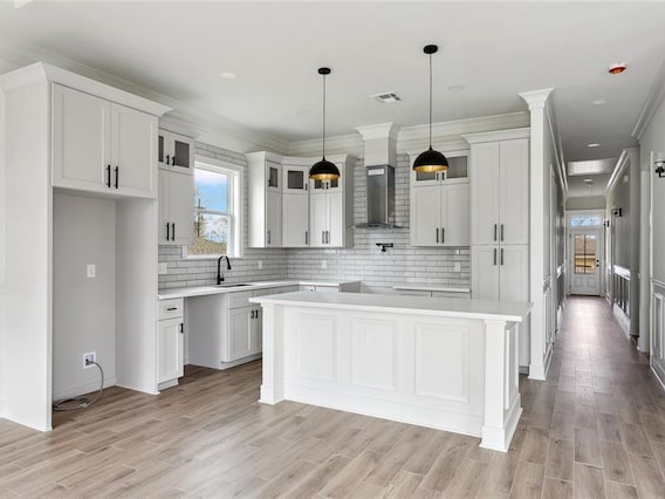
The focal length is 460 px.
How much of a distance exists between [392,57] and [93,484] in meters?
3.71

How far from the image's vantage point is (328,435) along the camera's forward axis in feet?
10.8

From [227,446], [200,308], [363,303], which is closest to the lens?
[227,446]

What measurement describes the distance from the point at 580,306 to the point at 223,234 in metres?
9.18

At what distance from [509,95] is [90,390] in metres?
5.03

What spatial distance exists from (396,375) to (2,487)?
2530mm

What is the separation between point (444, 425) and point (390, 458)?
0.63m

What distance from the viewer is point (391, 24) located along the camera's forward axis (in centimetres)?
332

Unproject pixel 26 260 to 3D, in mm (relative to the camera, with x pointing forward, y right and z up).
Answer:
(3526, -2292, -83)

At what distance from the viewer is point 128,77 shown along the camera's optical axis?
438 centimetres

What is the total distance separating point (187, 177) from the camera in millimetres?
5040

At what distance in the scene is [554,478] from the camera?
8.57ft

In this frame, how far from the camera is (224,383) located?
15.1 feet

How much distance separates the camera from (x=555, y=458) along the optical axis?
2.86 metres

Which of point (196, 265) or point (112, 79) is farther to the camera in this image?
point (196, 265)

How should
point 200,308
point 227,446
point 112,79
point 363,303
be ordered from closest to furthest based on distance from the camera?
point 227,446
point 363,303
point 112,79
point 200,308

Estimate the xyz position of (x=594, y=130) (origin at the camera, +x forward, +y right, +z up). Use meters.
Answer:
(6.09, 3.53, 1.60)

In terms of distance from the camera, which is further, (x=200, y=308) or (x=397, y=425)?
(x=200, y=308)

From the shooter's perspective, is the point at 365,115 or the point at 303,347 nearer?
the point at 303,347

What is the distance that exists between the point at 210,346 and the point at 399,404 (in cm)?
253

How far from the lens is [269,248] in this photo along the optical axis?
6.69 m

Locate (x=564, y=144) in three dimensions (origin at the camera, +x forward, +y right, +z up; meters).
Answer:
(7.01, 3.60, 1.62)

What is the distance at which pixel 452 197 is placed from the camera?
18.3ft
